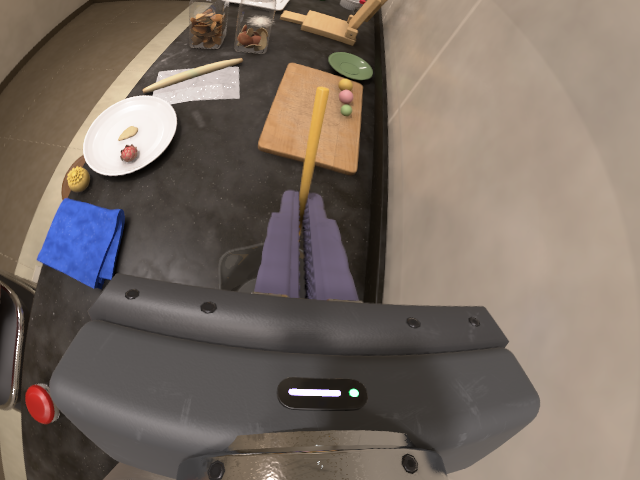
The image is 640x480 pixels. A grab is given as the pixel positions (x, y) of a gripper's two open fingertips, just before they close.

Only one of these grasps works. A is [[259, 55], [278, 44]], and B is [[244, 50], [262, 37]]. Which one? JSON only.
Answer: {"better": "B", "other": "misses"}

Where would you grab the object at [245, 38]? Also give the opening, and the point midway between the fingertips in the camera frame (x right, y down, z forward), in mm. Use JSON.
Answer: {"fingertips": [[235, 41], [269, 44]], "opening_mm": 90, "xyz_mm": [-173, -505, 576]}

